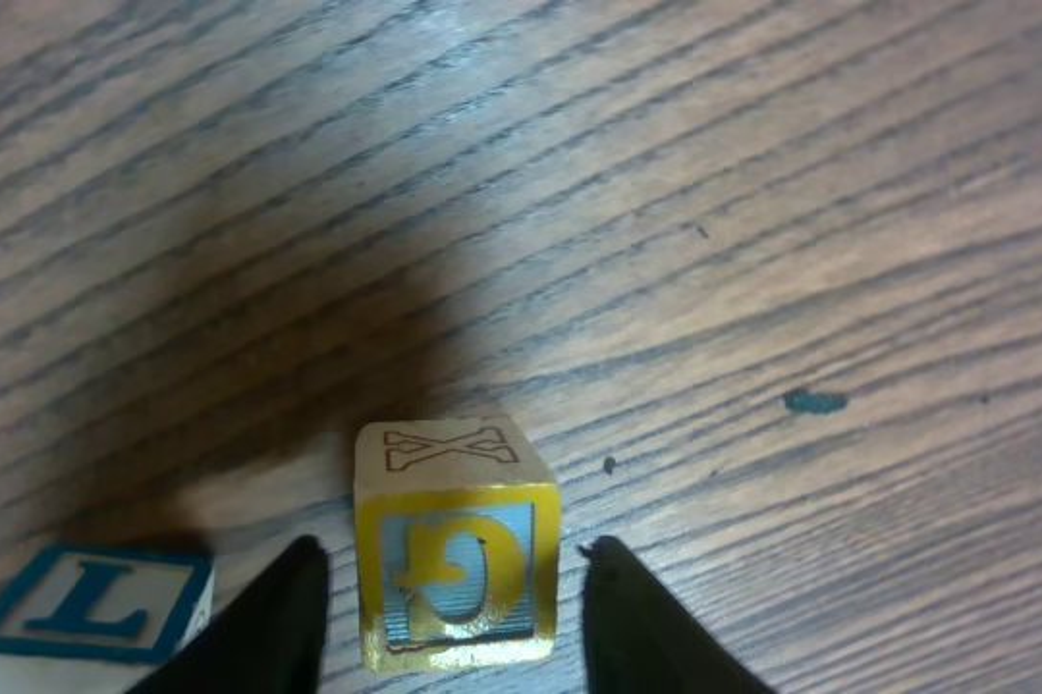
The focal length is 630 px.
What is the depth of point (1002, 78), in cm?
11.7
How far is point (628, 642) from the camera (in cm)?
7.3
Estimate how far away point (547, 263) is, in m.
0.114
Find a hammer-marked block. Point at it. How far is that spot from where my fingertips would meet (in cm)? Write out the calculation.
Where the fingertips would meet: pixel (441, 570), depth ≈ 9.5 cm
Hammer-marked block: pixel (456, 488), depth ≈ 8.9 cm
Forward = object depth - fingertip depth = 8.9 - 9.5 = -0.6 cm
Right of the fingertips ≈ 0.2 cm
Down from the fingertips ≈ -1.4 cm
Straight-line distance = √(forward² + right² + down²) = √((-0.6)² + 0.2² + (-1.4)²) = 1.5 cm
